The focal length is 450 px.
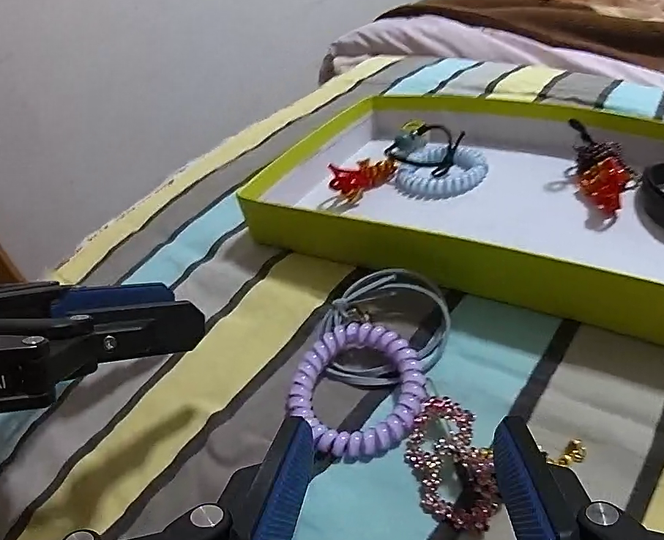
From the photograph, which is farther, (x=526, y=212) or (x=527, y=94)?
(x=527, y=94)

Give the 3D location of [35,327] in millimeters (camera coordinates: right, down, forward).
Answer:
(-95, 15, 120)

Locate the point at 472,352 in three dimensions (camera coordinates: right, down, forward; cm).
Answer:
(5.5, 3.2, 16.8)

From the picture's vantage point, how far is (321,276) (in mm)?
230

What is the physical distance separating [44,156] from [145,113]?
32.8cm

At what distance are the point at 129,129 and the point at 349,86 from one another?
981mm

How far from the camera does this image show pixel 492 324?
0.17 meters

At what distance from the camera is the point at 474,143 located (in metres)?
0.29

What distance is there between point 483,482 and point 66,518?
0.584ft

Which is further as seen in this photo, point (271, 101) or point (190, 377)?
point (271, 101)

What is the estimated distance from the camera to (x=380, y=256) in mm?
211

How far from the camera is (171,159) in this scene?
1.31 meters

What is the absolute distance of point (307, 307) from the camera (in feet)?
0.71

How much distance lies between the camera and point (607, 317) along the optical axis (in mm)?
150

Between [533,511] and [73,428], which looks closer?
[533,511]

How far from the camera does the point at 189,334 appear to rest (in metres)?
0.16

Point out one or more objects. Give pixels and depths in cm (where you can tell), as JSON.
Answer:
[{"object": "pink beaded bracelet", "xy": [454, 476]}, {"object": "small gold charm", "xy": [572, 452], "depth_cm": 12.4}, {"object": "purple spiral hair tie", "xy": [359, 392]}, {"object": "light blue spiral hair tie", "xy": [444, 172]}, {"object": "grey-blue cord tie", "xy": [403, 297]}, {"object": "lime green tray", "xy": [520, 271], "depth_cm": 16.4}]

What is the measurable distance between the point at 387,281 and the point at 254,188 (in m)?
0.12
